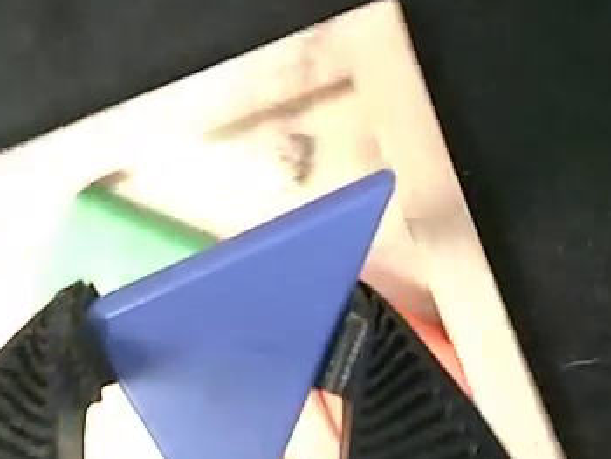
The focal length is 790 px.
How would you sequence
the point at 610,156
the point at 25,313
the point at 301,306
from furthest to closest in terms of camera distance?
1. the point at 25,313
2. the point at 610,156
3. the point at 301,306

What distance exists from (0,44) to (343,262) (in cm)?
8.3

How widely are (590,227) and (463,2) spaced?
0.045 meters

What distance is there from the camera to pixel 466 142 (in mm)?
142

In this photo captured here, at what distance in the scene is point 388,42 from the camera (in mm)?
134

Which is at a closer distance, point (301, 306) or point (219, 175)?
point (301, 306)

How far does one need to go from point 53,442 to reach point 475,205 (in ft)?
0.282

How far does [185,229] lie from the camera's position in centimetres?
15.3

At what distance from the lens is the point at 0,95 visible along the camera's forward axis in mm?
152

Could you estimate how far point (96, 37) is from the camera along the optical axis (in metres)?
0.145

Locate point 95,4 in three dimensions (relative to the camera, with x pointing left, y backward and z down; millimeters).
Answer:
(39, -143, -42)

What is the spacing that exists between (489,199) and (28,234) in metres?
0.091

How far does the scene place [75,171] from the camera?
0.494 feet

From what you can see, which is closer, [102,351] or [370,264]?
[102,351]

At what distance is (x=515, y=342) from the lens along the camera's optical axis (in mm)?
150

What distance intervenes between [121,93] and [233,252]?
51mm

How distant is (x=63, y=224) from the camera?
0.502 ft

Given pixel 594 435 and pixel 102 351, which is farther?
pixel 594 435

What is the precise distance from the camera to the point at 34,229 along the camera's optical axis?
0.158 metres

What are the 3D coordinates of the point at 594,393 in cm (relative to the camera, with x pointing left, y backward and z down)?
(-5.4, -15.4, 3.0)

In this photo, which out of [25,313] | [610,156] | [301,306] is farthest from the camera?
[25,313]

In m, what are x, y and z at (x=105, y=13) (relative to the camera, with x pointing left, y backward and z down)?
(0.037, -0.144, -0.040)
